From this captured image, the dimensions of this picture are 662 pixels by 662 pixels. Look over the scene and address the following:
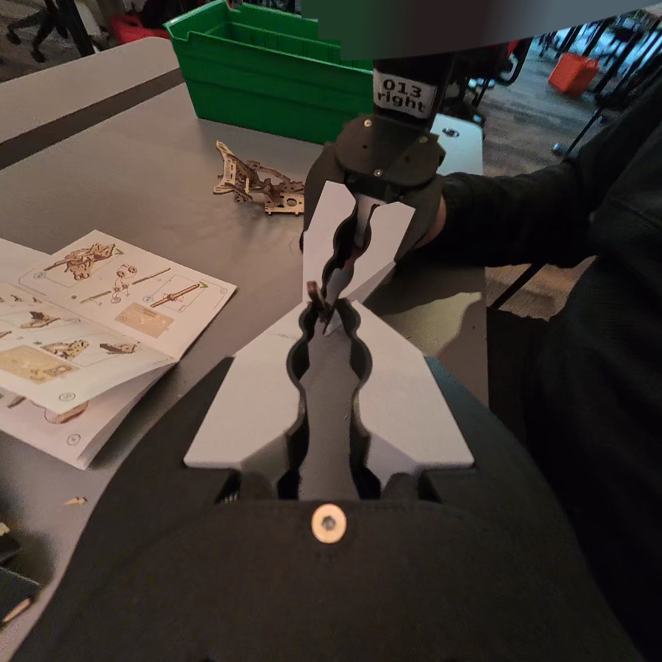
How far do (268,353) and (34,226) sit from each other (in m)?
0.352

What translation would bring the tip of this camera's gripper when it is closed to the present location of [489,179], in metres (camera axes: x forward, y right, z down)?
(0.140, 0.166, -0.143)

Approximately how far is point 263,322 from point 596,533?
0.274 meters

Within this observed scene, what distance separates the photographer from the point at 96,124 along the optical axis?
396 mm

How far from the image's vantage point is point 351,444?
7.9cm

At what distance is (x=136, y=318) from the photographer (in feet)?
0.775

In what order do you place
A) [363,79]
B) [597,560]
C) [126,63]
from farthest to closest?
1. [126,63]
2. [363,79]
3. [597,560]

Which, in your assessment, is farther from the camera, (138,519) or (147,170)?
(147,170)

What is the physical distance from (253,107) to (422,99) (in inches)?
14.12

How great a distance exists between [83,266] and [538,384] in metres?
0.419

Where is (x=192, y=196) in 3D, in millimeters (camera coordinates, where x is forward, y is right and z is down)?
(339, -169, -164)

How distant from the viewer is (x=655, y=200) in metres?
0.178

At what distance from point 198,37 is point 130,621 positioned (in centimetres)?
54.3

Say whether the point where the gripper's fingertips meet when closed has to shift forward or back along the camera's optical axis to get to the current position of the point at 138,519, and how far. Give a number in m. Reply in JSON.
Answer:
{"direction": "back", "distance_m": 0.098}

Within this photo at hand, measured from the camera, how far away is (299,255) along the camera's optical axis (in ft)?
1.014

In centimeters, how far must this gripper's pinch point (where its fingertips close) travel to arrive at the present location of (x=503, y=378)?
20.2

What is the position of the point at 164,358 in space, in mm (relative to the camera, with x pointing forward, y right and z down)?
(217, -130, 21)

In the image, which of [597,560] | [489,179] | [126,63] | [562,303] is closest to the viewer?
[597,560]

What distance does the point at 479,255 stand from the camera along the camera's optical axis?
32.2 cm

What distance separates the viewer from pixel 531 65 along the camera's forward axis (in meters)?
3.831

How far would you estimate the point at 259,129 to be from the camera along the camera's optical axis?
44.6 cm

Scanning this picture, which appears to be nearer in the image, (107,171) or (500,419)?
(500,419)

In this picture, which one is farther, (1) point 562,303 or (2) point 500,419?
(1) point 562,303

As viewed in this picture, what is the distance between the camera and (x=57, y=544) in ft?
0.514

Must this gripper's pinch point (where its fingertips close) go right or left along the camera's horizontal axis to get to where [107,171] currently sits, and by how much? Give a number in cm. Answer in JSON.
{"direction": "left", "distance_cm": 27.6}

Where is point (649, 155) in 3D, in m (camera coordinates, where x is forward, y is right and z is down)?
(0.188, 0.215, -0.119)

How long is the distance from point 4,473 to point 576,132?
415.1 centimetres
